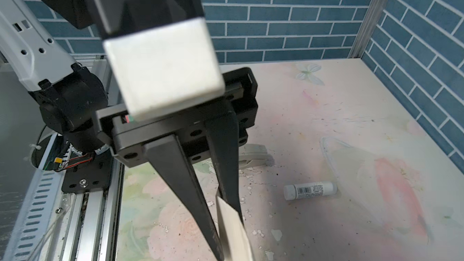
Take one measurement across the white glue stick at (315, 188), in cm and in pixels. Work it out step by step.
True span ≈ 10.1 cm
Opposite edges: (284, 193), (336, 186)
Apparent span = √((336 - 284)² + (193 - 186)²) = 52 px
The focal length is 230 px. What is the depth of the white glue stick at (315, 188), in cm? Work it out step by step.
Depth = focal length × true span / apparent span = 230 × 10.1 / 52 = 44.7 cm
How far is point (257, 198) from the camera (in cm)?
42.9
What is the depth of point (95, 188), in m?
0.399
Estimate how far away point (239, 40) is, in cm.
69.7
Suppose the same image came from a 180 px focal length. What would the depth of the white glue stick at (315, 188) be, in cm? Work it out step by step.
Depth = focal length × true span / apparent span = 180 × 10.1 / 52 = 35.0 cm
